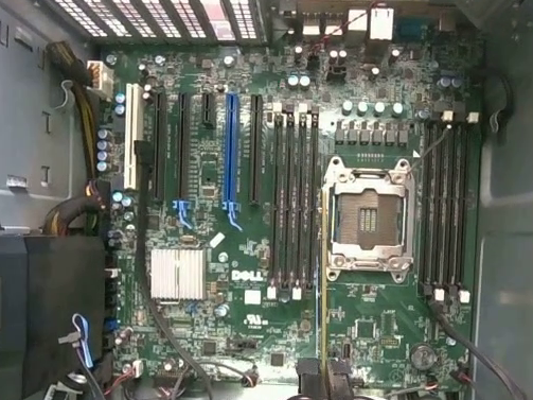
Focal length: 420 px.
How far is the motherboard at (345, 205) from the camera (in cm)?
35.4
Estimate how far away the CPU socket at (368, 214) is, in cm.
35.0
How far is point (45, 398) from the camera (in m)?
0.30
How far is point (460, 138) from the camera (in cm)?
34.5
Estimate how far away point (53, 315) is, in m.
0.27
